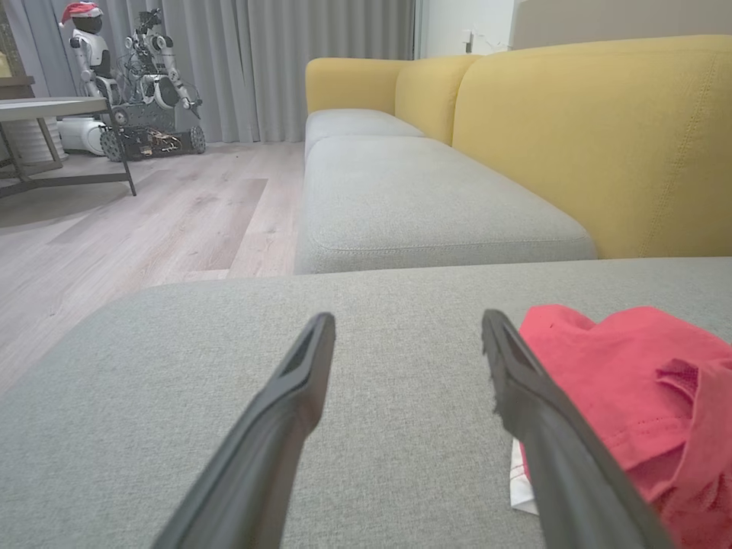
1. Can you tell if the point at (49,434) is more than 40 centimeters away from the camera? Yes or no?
No.
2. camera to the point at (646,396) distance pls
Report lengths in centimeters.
17.2 centimeters.
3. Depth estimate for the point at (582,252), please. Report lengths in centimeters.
66.4 centimeters.
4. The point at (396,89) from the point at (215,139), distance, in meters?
1.815 meters.
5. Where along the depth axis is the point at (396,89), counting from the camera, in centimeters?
258.6 centimeters.
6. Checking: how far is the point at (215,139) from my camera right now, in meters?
3.522 meters.
